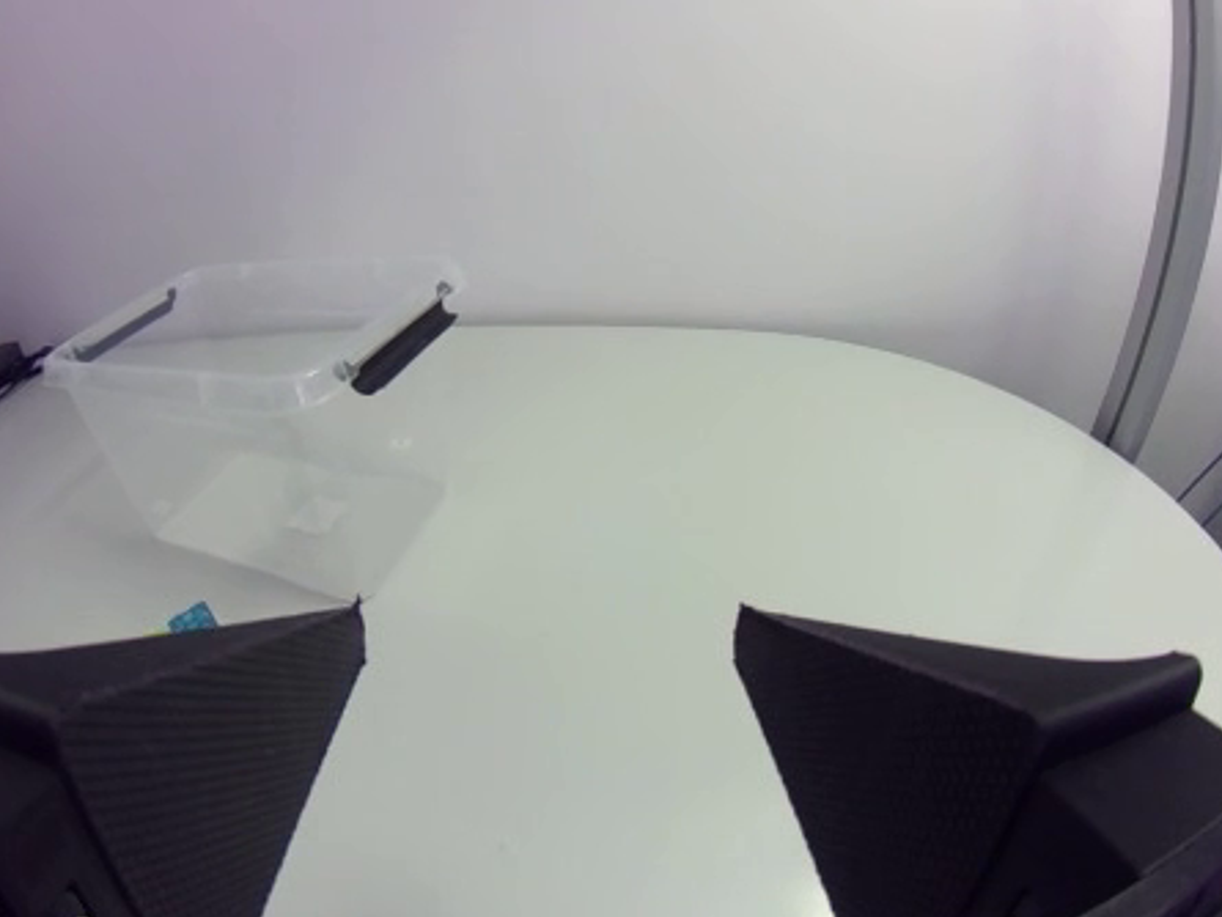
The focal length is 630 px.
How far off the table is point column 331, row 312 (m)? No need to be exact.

0.14 metres.

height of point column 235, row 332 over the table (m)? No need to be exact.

0.12 metres.

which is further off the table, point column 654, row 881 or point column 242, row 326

Point column 242, row 326.

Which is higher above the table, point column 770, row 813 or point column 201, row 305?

Point column 201, row 305.

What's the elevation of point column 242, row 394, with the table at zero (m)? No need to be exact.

0.17 metres.

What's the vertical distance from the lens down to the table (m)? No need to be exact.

0.30 metres.

